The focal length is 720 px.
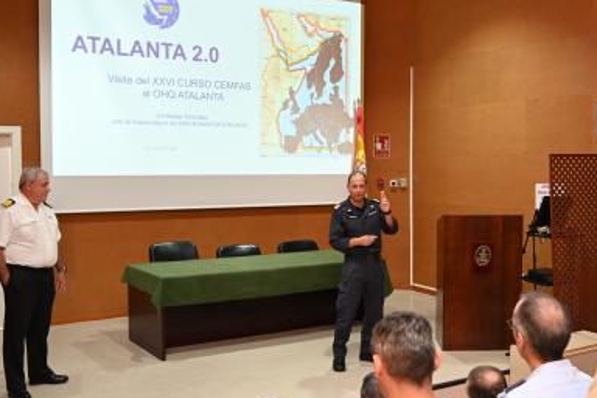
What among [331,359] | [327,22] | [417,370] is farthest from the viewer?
[327,22]

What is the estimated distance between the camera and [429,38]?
799 centimetres

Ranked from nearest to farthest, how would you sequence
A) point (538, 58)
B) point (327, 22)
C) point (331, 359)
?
point (331, 359), point (538, 58), point (327, 22)

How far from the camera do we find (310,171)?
7.84m

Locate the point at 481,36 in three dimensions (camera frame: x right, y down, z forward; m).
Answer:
(1.88, -1.67, 7.26)

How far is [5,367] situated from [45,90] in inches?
114

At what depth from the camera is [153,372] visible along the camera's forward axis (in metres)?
5.12

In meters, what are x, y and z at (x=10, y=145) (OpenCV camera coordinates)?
(-2.50, -0.47, 6.61)

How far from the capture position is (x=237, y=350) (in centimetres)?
564

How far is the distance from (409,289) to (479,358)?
3014 mm

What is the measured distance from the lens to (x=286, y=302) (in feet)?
20.2

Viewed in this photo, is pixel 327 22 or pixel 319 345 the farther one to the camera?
pixel 327 22

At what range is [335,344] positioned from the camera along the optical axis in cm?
511

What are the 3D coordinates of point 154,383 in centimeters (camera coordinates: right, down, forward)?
(-93, 121, 485)

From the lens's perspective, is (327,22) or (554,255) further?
(327,22)

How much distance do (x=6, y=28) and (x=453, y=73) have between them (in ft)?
14.2

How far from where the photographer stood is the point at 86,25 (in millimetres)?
6726

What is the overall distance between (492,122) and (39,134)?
4.27 m

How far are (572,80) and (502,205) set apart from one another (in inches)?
56.8

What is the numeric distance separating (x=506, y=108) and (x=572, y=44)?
969 mm

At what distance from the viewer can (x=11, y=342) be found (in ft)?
14.9

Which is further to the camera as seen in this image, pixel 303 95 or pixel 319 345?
pixel 303 95

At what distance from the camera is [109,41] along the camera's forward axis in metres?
6.80
